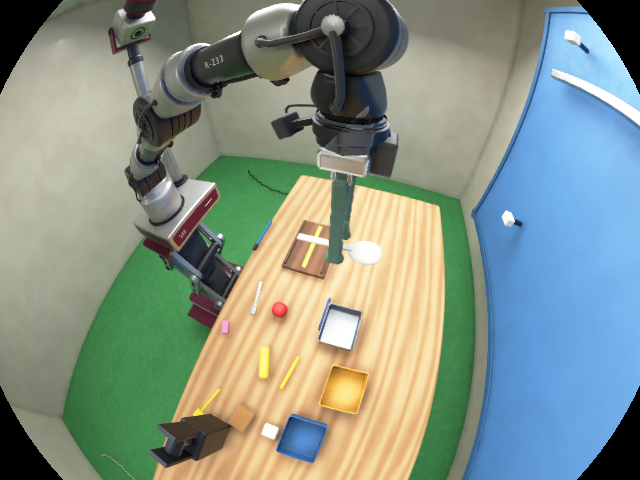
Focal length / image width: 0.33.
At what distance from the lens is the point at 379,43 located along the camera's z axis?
3.27 inches

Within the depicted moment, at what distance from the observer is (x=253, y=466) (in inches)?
14.62

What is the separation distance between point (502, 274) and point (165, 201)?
1629 mm

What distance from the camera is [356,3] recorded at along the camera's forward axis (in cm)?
6.4

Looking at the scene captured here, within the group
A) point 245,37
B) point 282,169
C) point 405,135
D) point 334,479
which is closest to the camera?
point 245,37

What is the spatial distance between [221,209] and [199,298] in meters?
1.223

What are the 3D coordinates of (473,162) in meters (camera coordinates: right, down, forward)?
(1.754, -0.886, 1.865)

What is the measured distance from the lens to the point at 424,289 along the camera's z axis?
77.0 centimetres

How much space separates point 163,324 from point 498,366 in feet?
7.702

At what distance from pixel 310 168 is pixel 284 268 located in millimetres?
2071

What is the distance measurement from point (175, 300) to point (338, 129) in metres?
1.981

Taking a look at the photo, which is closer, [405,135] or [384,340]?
[384,340]

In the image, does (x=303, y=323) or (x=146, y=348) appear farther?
(x=146, y=348)

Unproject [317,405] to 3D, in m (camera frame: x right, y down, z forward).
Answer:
(-0.008, 0.522, 0.526)

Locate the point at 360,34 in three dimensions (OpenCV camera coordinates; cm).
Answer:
(2.4, -12.1, 8.1)

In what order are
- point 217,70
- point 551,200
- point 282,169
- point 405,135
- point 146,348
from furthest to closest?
1. point 282,169
2. point 405,135
3. point 146,348
4. point 551,200
5. point 217,70

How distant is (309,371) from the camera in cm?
59.9

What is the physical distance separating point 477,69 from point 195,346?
11.213ft

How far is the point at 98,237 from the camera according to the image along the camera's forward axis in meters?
1.328

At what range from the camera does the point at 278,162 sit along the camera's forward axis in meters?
2.748

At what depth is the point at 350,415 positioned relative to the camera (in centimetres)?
50.2

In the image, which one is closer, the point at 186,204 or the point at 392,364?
the point at 392,364

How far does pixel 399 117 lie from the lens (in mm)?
1846
